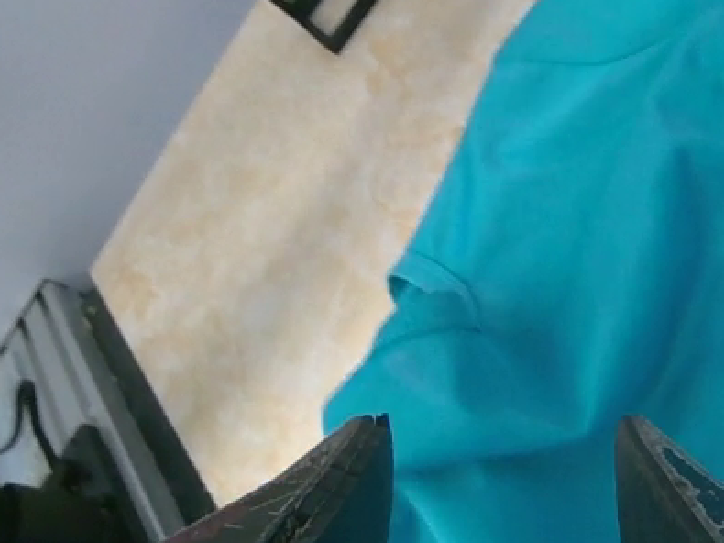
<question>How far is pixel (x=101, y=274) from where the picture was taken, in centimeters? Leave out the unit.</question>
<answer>69.0</answer>
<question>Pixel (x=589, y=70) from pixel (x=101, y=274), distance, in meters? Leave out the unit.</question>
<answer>0.459</answer>
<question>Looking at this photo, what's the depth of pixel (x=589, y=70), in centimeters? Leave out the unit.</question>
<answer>36.5</answer>
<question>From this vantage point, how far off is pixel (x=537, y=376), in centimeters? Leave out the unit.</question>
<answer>27.0</answer>
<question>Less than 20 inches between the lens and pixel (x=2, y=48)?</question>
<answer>nope</answer>
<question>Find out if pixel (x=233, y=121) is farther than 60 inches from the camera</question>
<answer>nope</answer>
